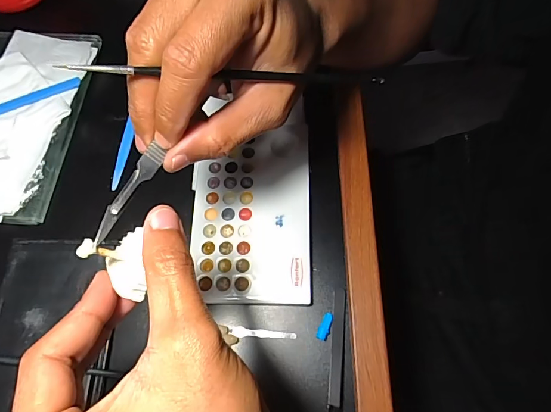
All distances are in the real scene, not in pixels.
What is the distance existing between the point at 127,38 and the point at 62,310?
20.9 cm

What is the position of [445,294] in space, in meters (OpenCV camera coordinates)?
(0.213, 0.111, 0.472)

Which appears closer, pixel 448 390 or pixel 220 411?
pixel 220 411

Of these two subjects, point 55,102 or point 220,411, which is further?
point 55,102

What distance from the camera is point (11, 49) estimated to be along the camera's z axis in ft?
1.201

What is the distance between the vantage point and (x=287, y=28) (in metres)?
0.174

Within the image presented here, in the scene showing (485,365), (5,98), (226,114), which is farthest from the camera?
(485,365)

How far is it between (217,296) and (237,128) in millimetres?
140

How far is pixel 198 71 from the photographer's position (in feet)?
0.507

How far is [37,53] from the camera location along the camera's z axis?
0.365 meters

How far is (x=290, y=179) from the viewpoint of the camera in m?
0.307

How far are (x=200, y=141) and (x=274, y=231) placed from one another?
0.125 metres

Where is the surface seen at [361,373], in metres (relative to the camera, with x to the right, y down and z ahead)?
(0.059, 0.117, 0.261)

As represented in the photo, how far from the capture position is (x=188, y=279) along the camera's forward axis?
156 millimetres

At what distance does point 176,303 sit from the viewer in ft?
0.488

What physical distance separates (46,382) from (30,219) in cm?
21.8

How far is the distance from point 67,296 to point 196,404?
194 millimetres

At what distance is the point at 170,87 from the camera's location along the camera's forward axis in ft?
0.523

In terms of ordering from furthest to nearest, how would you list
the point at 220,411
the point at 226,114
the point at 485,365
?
the point at 485,365 → the point at 226,114 → the point at 220,411

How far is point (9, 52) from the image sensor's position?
0.363 metres

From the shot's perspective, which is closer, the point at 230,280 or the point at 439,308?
the point at 230,280

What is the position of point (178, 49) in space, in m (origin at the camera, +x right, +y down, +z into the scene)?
(-0.039, -0.063, 0.151)

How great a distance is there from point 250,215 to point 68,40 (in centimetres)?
26.4
